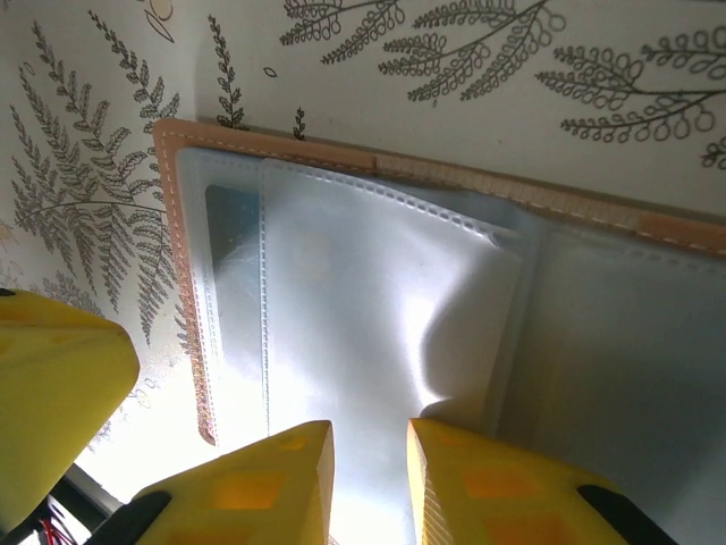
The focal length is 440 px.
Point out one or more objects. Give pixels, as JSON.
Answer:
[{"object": "clear pockets", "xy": [374, 295]}]

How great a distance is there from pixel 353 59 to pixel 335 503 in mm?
115

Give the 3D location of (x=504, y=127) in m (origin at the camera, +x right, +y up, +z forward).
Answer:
(0.022, 0.023, 0.070)

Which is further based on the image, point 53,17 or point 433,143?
point 53,17

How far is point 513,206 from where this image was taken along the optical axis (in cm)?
7.1

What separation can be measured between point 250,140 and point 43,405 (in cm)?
7.1

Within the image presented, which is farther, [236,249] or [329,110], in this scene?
[236,249]

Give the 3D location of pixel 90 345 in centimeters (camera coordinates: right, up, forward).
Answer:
(-6.4, -1.7, 10.1)

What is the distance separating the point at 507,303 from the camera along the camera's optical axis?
0.076 meters

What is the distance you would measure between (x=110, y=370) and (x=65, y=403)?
1.2 cm

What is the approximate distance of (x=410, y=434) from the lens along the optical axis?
0.290 feet

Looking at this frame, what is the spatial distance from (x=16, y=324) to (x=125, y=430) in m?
0.121

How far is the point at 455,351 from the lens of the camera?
84 millimetres

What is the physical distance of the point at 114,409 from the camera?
10.8 centimetres

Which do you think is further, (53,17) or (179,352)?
(179,352)

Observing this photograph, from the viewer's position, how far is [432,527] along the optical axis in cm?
6.7

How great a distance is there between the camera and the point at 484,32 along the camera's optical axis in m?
0.066

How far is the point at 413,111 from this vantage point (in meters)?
0.077
